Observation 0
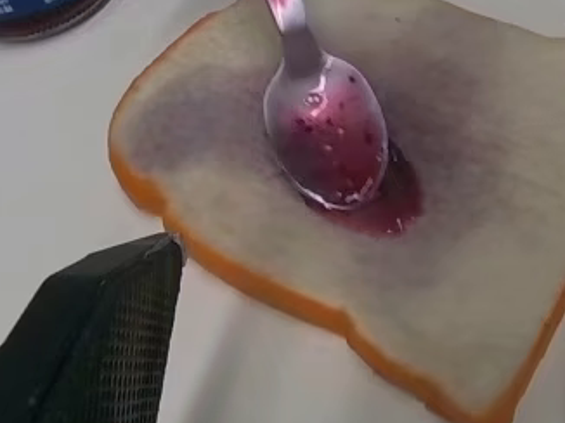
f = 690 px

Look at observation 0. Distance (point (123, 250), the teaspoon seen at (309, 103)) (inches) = 3.1
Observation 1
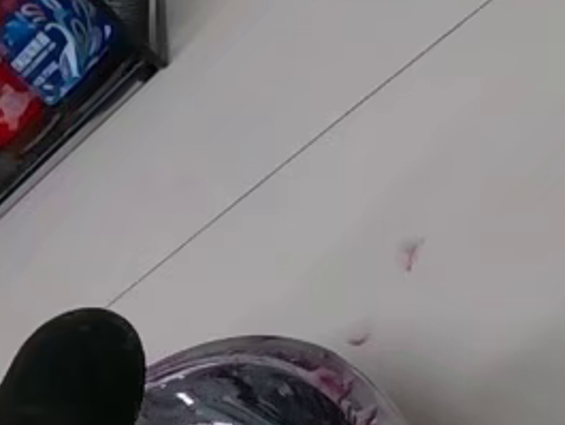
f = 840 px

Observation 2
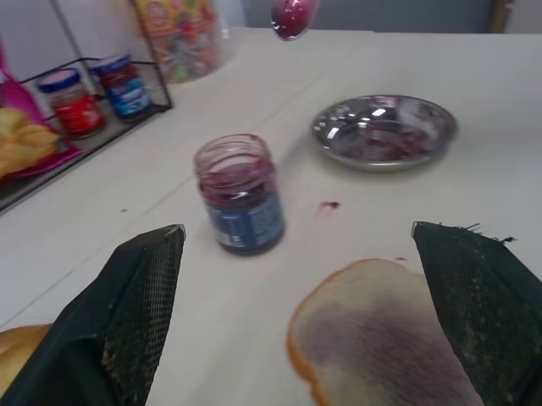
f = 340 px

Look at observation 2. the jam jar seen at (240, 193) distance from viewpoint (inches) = 8.5
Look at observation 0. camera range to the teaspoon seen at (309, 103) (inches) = 6.3
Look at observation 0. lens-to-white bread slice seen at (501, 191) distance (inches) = 6.0
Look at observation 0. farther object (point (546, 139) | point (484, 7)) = point (484, 7)
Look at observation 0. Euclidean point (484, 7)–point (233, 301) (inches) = 4.7
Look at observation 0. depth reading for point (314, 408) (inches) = 5.7
